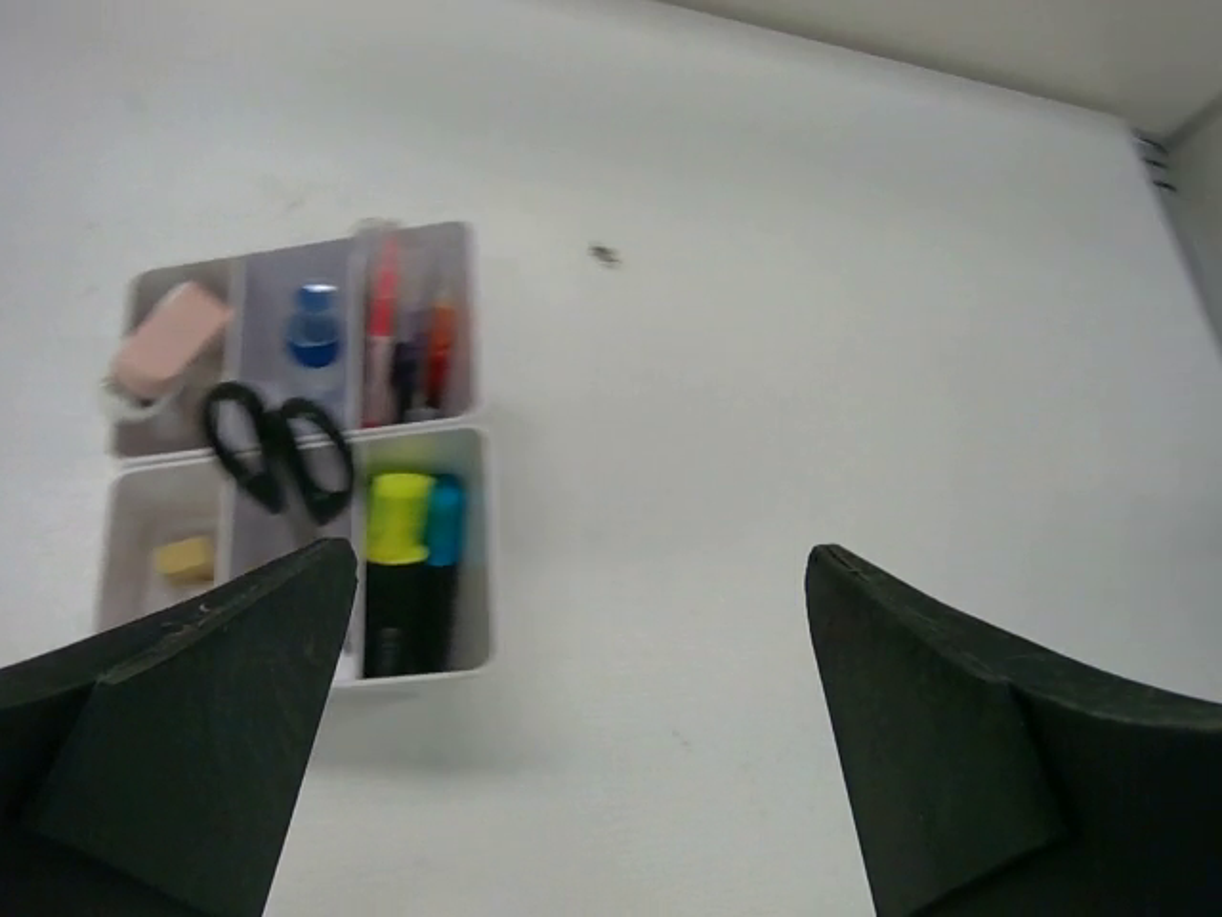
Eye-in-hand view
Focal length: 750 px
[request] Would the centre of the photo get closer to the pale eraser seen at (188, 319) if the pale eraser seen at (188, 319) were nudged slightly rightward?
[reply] Yes
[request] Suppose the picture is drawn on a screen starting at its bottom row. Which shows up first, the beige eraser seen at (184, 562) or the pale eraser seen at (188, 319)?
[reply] The beige eraser
